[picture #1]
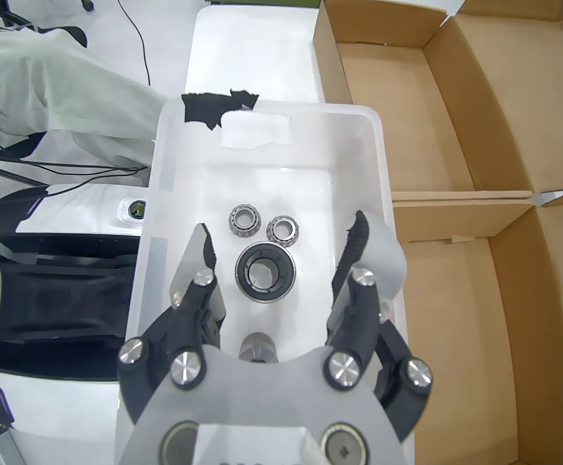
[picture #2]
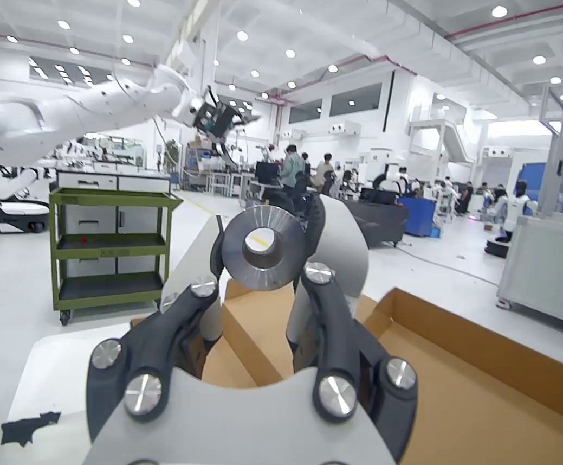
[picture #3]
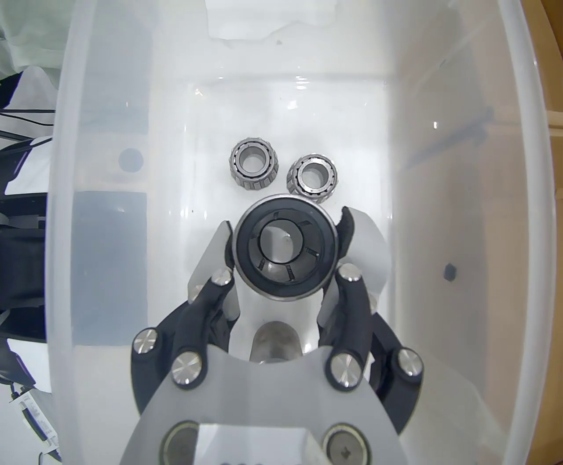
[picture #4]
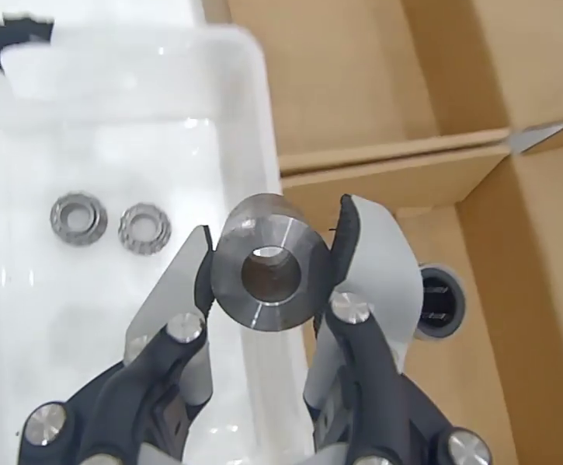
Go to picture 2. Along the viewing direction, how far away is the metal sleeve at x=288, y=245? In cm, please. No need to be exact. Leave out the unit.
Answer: 12
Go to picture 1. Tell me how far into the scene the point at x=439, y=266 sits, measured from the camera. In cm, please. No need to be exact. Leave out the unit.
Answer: 25
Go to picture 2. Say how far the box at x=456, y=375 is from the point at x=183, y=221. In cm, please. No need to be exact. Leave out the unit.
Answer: 369
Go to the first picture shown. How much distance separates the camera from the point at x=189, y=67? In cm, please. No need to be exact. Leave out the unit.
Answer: 31
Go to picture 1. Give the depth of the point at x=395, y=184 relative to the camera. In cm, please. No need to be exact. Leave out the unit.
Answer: 28
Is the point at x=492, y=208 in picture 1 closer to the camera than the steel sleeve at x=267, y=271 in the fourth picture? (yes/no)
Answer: No
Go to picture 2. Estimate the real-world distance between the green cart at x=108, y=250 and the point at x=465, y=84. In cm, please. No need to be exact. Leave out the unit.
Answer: 736
